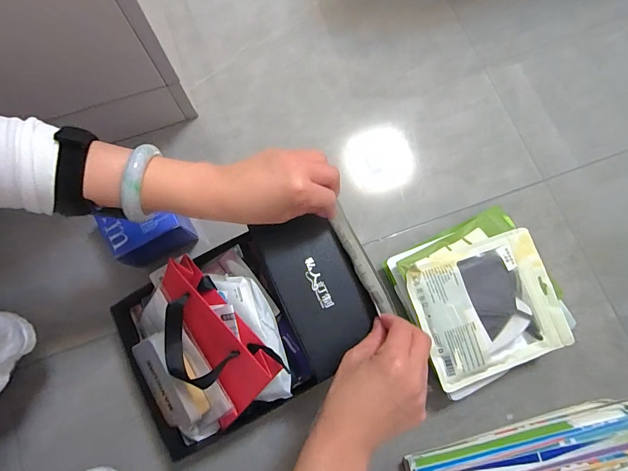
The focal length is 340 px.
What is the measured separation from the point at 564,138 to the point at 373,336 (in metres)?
0.490

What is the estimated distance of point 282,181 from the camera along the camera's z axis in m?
0.312

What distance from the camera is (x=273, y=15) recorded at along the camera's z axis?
59.3 centimetres

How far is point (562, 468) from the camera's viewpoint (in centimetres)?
35.2

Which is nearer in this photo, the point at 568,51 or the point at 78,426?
the point at 78,426

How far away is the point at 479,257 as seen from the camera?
1.436 feet

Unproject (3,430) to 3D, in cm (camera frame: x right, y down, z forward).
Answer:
(-39.9, 25.0, 44.0)

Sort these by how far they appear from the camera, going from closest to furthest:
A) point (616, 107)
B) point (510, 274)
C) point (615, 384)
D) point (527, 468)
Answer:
point (527, 468) < point (510, 274) < point (615, 384) < point (616, 107)

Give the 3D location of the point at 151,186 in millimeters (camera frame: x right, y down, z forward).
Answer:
(-141, -42, 296)

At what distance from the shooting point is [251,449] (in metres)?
0.439

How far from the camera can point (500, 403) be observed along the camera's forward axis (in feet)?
1.542

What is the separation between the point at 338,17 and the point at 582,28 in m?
0.407

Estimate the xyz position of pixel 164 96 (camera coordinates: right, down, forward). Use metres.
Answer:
(-0.208, -0.194, 0.479)

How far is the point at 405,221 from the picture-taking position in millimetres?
527

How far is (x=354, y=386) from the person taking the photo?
285 mm

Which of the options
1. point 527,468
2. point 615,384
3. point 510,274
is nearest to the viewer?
point 527,468

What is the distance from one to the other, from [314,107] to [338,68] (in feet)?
0.286

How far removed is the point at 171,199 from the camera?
0.303 m

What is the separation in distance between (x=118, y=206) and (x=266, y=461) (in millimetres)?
358

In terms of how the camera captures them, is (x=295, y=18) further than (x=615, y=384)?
Yes

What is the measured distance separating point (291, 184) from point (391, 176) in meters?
0.273

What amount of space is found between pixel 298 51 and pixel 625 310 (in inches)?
25.28

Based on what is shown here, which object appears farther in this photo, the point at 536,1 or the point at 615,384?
the point at 536,1
